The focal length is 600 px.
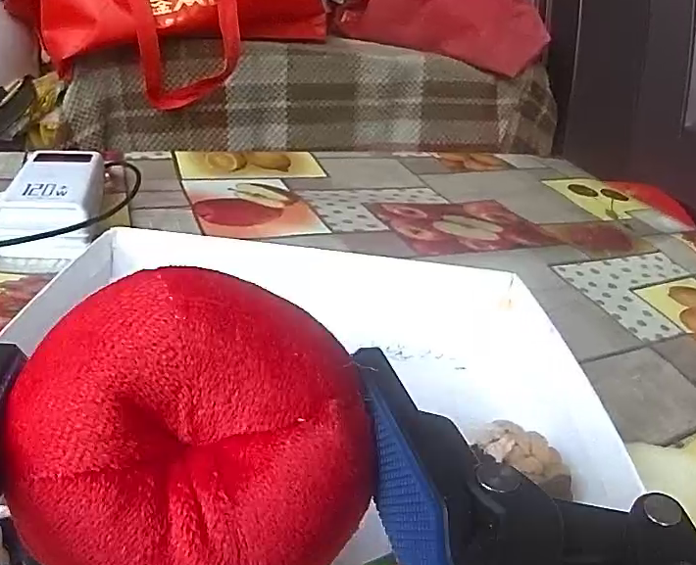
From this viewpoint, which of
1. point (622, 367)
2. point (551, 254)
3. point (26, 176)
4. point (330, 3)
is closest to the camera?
point (622, 367)

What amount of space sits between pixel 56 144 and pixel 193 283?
0.714 meters

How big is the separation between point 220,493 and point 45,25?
2.439 feet

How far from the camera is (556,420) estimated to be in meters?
0.270

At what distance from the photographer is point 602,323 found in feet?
1.340

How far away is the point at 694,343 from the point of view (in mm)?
397

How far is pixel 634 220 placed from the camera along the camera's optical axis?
2.052 ft

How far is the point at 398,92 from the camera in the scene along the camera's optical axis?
32.29 inches

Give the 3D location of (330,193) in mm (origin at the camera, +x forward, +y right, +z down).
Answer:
(589, -16, -87)

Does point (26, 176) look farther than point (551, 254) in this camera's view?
No

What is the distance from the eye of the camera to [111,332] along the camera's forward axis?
0.302ft

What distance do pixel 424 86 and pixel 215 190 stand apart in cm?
40.6

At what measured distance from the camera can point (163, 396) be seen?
0.090 metres

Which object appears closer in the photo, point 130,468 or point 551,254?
point 130,468

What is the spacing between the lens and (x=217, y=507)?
0.085m

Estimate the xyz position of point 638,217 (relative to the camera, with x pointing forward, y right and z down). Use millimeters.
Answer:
(641, 342, -62)

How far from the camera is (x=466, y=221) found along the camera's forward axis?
0.559 m

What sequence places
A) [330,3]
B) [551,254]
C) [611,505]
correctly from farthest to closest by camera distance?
[330,3] > [551,254] > [611,505]

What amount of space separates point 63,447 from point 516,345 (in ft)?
0.937

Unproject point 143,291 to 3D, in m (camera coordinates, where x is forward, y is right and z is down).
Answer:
(0.098, -0.034, 0.002)

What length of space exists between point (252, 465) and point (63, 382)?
0.032 m

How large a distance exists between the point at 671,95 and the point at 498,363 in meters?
0.828

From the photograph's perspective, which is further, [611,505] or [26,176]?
[26,176]
